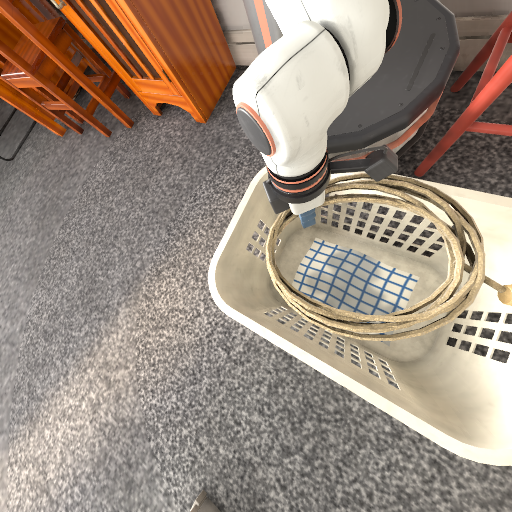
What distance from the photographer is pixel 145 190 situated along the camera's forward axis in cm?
103.1

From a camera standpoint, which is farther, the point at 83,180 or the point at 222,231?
the point at 83,180

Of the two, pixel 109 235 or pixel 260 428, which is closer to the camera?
pixel 260 428

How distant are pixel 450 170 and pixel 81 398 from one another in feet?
4.94

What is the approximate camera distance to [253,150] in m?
0.88

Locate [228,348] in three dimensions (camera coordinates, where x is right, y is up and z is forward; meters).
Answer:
(-0.090, -0.303, 0.709)

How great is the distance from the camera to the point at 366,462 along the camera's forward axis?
0.53m

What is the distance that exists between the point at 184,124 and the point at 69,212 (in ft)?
2.61

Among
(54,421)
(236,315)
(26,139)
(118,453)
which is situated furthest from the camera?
(26,139)

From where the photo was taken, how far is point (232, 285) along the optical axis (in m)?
0.53

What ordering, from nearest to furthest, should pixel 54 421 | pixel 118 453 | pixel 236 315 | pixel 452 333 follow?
pixel 236 315
pixel 452 333
pixel 118 453
pixel 54 421

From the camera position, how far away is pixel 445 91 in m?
0.69

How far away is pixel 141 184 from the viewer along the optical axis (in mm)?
1051

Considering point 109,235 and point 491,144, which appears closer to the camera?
point 491,144

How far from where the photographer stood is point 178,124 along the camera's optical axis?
3.517 feet

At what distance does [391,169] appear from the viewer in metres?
0.22

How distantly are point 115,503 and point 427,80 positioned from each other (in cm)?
146.2

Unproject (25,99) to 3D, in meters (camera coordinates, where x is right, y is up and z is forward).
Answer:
(-1.319, 0.895, 1.238)

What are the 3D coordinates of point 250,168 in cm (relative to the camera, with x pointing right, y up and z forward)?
(-2.2, 34.8, 86.2)

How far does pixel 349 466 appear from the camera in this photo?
0.54 metres

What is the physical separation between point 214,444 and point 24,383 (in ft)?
3.19

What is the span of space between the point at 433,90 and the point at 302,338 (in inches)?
23.35

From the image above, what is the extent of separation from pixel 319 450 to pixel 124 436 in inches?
26.03
